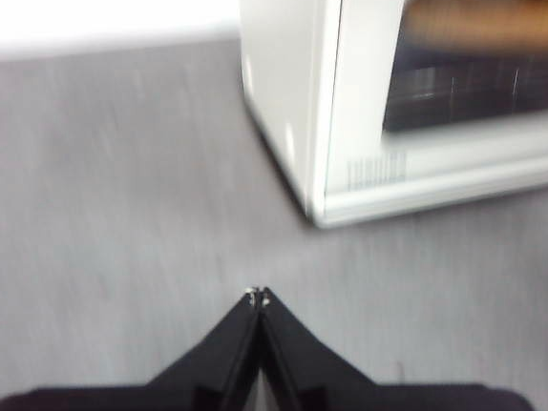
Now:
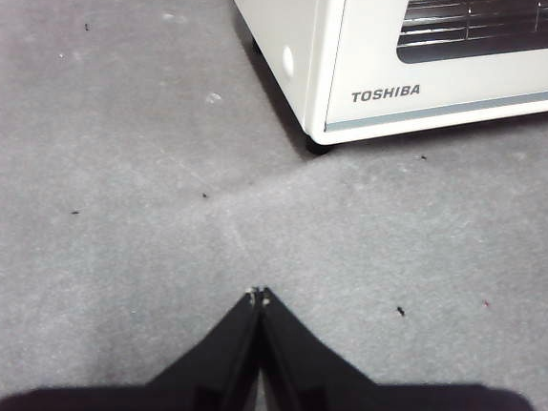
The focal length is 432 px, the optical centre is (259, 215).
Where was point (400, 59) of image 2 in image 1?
[387, 146]
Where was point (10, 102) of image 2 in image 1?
[48, 181]
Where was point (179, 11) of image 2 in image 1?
[196, 110]
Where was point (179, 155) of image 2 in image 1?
[196, 227]
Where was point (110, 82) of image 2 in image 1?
[136, 166]
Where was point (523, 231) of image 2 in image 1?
[509, 296]
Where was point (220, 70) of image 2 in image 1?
[232, 156]
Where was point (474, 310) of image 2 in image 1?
[468, 366]
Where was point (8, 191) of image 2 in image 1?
[43, 256]
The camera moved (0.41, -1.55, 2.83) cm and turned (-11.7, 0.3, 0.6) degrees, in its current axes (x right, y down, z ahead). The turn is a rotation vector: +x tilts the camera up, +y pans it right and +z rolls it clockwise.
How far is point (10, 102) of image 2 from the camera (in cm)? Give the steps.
In image 1: (48, 181)
Lens distortion: small
Without the rotation = (48, 181) rotated by (11.7, -0.3, -0.6) degrees = (36, 92)
Parallax in x = 36 − 10 = 26 px
Pixels from centre = 36 − 259 = -223 px
Depth = (focal length × move right − pixels from centre × move ahead) / parallax = (432 × 0.41 − (-223) × 2.83) / 26 = (177.12 − (-631.09)) / 26 = 808.21 / 26 = 31.1 cm
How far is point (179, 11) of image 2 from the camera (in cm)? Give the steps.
In image 1: (196, 110)
Lens distortion: small
Without the rotation = (196, 110) rotated by (11.7, -0.3, -0.6) degrees = (187, 11)
Parallax in x = 187 − 179 = 8 px, too small to triangulate
Depth ≈ 43.0 cm
